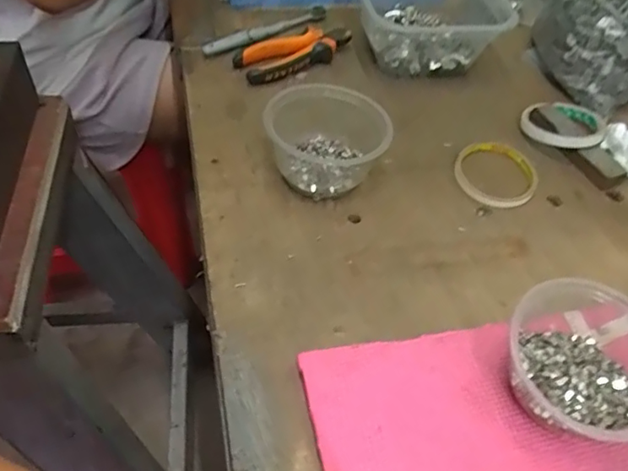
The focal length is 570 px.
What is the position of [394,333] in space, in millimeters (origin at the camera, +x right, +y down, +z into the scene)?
(65, 79, 461)

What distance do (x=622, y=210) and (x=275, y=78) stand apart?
1.273 feet

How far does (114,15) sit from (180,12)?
15.0 cm

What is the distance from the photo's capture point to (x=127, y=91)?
83.1cm

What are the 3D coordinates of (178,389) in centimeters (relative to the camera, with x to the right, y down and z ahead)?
(-22.8, 26.0, 96.2)

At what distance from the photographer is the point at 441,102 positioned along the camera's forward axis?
65.7cm

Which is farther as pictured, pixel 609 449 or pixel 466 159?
pixel 466 159

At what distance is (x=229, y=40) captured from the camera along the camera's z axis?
2.201ft

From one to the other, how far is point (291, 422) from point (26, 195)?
0.358 metres

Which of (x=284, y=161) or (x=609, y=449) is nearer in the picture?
(x=609, y=449)

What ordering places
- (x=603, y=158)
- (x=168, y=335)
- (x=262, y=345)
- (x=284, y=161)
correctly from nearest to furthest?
1. (x=262, y=345)
2. (x=284, y=161)
3. (x=603, y=158)
4. (x=168, y=335)

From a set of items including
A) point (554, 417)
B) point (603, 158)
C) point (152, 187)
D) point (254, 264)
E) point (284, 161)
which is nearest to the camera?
point (554, 417)

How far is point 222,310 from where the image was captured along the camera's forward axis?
1.481ft

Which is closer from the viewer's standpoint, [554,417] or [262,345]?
[554,417]

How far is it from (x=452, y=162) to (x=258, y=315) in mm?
268

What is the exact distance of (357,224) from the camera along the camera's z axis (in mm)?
525

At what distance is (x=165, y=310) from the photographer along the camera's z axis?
102.2cm

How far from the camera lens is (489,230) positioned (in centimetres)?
53.6

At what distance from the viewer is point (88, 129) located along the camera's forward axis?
2.844ft

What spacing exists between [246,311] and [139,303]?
2.017ft

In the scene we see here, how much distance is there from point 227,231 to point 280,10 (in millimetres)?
363

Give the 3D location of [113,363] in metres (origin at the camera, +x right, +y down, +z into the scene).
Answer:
(-0.428, 0.273, 1.218)

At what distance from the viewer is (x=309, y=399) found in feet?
1.317
